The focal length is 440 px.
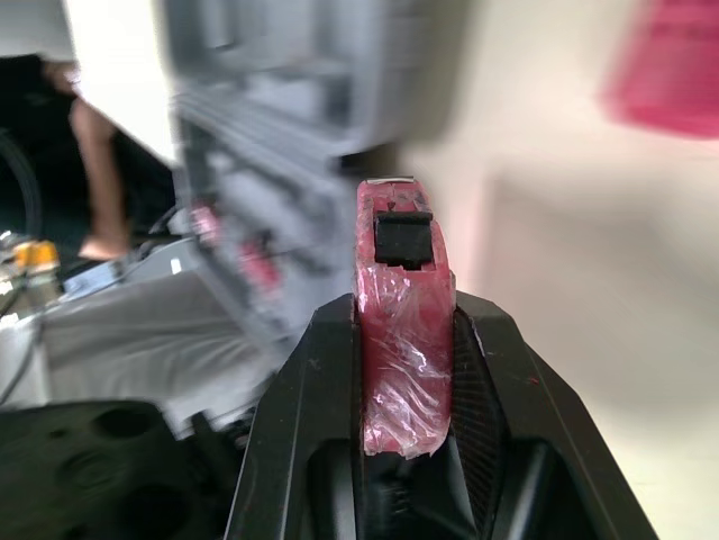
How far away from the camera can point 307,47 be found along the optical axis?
16.6cm

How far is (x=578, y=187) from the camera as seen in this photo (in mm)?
104

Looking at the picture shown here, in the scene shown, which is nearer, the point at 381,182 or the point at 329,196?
the point at 381,182

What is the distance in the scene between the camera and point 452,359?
0.263 ft

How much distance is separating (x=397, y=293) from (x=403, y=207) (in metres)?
0.026

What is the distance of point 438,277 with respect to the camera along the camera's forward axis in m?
0.079

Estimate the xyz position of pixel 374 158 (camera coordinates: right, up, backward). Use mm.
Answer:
(5, 38, -152)

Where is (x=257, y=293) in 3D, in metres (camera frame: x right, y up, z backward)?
(-0.061, -0.014, -0.260)

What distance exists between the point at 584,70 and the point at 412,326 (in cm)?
7.0

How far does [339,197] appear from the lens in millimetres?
154

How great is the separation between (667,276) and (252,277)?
20.5 cm

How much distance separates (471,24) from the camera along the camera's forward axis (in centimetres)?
11.5

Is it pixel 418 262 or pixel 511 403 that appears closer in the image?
pixel 511 403

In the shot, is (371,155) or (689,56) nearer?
(689,56)

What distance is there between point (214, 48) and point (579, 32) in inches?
7.94

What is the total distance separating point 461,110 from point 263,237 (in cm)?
14.7

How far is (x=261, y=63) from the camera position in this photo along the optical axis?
0.643 ft

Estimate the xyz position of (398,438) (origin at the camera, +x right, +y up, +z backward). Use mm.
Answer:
(7, -32, -82)

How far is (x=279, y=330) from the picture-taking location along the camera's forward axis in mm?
251

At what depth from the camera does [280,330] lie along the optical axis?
24.9cm

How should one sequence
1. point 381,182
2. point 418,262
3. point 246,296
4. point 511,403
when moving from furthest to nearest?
1. point 246,296
2. point 381,182
3. point 418,262
4. point 511,403

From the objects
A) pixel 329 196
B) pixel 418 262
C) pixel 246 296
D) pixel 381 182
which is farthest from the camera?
pixel 246 296

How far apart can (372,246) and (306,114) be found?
0.325ft
